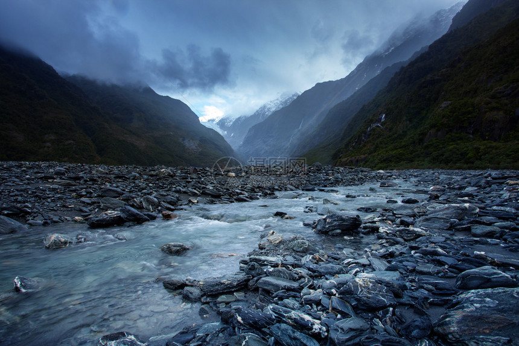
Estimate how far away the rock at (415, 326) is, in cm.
239.6
